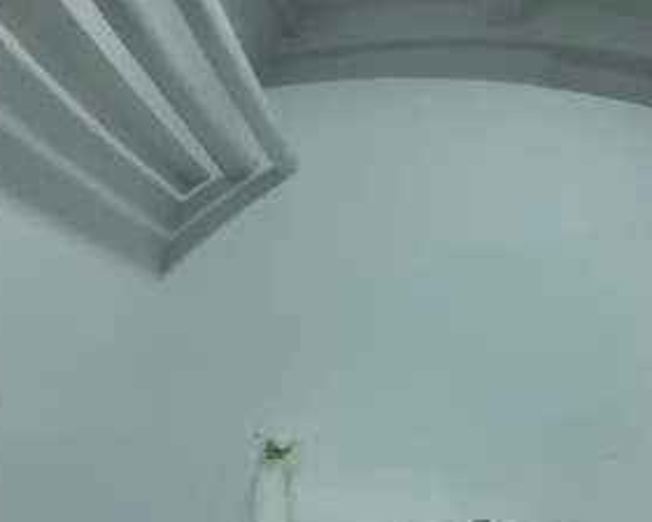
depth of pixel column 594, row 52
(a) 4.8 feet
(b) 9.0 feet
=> a
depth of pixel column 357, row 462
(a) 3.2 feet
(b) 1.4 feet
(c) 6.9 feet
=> a
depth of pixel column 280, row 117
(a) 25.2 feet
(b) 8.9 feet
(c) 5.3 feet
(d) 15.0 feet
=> c
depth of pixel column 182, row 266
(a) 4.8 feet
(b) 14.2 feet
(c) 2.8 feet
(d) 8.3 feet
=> a
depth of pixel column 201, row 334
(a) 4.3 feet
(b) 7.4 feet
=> a
